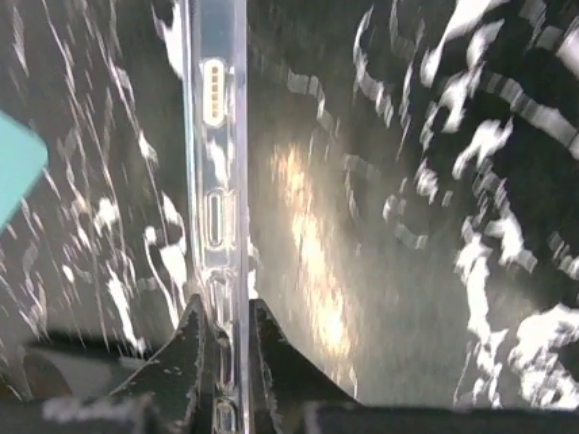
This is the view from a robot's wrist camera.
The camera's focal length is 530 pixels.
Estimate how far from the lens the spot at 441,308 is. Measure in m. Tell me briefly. 0.23 m.
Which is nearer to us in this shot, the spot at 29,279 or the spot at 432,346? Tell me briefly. Looks like the spot at 432,346.
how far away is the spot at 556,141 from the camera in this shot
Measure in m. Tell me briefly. 0.20 m.
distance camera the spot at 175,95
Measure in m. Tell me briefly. Roughly 0.25 m.
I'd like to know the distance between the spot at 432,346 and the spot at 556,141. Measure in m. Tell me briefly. My estimate is 0.10 m.
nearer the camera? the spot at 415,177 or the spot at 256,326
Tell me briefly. The spot at 256,326.
